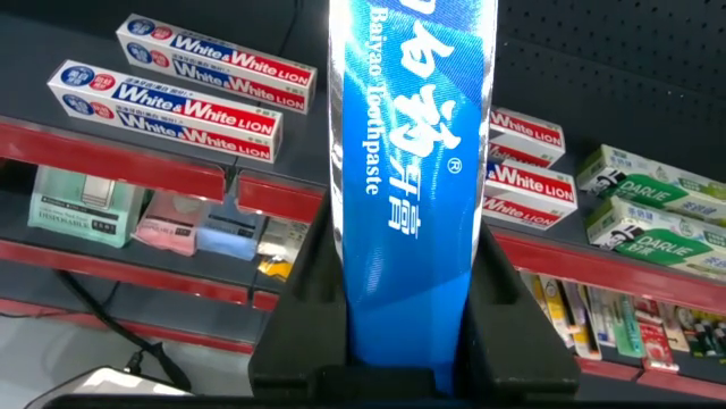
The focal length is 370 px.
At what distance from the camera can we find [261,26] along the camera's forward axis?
52.8 centimetres

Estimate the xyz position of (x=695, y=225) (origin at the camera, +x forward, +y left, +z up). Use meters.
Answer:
(0.412, -0.381, -0.023)

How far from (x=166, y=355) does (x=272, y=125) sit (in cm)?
99.1

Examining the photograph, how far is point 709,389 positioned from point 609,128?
2.344ft

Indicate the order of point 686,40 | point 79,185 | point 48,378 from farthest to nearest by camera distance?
1. point 48,378
2. point 79,185
3. point 686,40

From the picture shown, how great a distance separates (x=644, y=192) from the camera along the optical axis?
45.6cm

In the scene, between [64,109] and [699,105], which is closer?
[64,109]

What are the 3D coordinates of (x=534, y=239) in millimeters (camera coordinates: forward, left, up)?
(419, -203, -38)

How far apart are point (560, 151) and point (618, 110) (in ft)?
0.826

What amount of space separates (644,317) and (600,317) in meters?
0.119

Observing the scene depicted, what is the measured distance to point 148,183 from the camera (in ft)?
1.319

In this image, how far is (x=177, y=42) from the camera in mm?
409

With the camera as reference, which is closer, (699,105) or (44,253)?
(699,105)

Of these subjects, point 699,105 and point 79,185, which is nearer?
point 699,105

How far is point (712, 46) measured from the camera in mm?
504

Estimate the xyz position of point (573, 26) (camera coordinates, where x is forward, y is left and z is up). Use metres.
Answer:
(0.515, -0.305, 0.249)

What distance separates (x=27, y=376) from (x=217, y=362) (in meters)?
0.483

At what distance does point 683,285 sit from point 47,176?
1.013 metres

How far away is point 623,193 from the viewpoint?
0.463 m

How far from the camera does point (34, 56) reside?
425 millimetres

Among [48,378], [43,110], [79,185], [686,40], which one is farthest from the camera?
[48,378]

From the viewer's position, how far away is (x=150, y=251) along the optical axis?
2.437ft

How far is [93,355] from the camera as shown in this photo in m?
1.069
